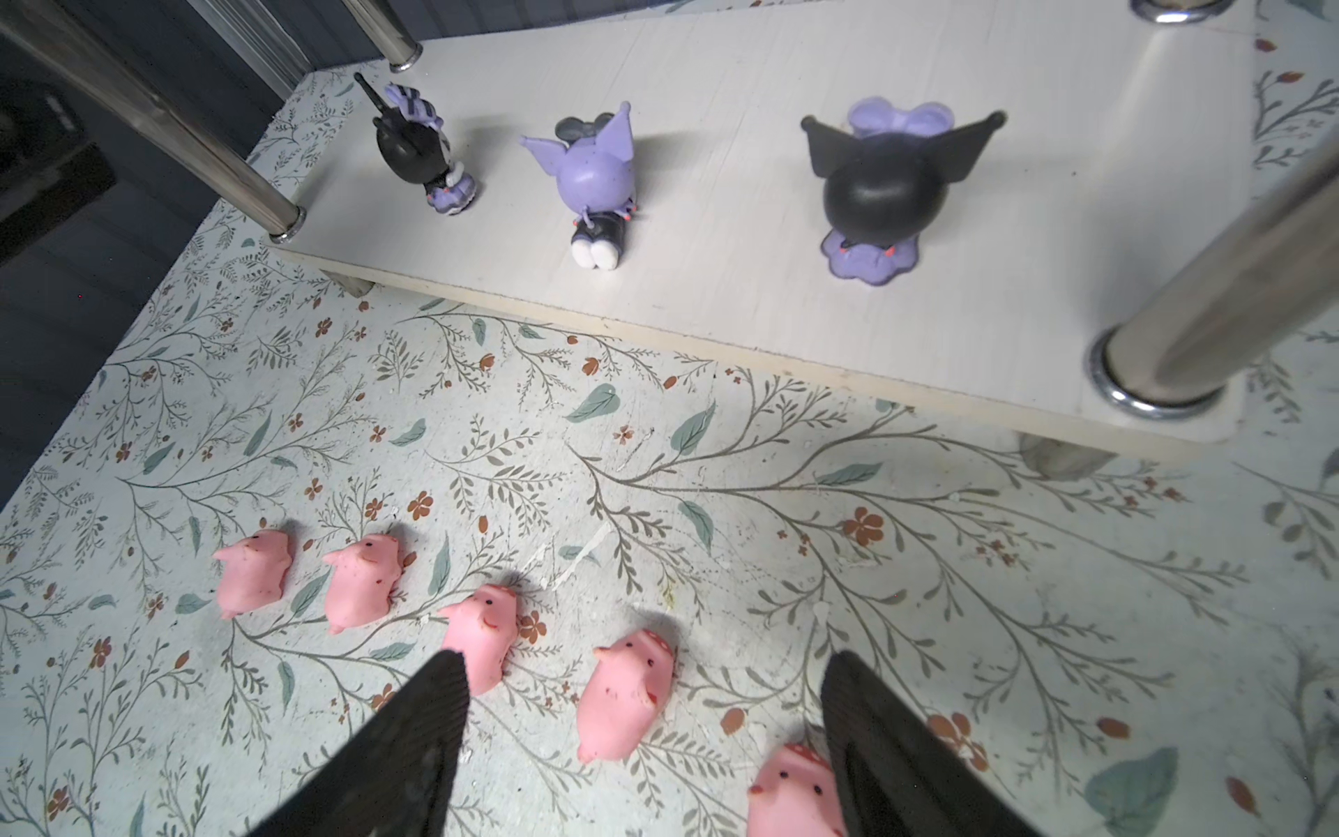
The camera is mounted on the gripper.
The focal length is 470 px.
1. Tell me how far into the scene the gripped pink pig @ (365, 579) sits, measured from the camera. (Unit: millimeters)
248 millimeters
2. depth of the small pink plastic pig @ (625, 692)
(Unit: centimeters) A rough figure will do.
19 centimeters
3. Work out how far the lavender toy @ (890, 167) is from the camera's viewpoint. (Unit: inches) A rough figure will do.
6 inches
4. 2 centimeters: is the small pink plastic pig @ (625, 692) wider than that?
yes
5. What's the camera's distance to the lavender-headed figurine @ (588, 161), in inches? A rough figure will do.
8 inches
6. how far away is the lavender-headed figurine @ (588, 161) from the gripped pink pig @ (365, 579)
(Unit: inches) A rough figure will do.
9 inches
